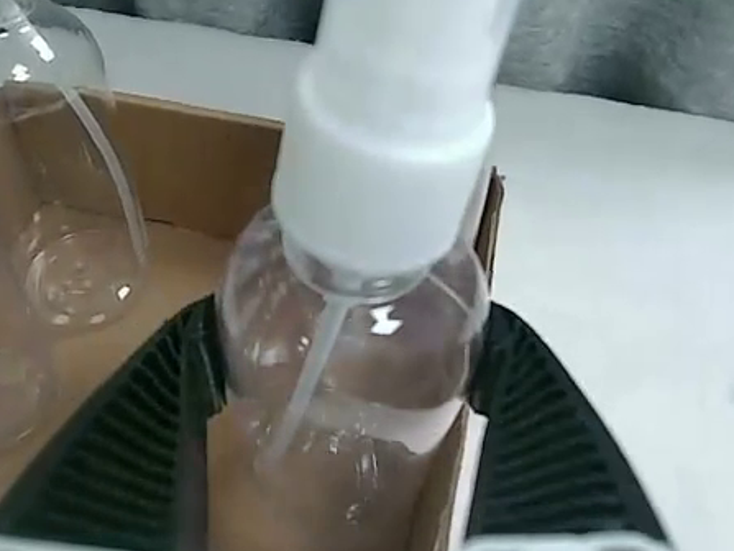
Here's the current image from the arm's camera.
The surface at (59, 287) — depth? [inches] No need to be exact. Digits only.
9

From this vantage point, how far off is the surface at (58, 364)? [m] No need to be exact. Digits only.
0.23

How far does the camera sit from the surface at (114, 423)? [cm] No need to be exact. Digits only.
10

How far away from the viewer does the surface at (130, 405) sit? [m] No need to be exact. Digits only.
0.11

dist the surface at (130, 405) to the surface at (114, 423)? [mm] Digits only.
5

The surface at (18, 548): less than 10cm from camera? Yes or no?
yes

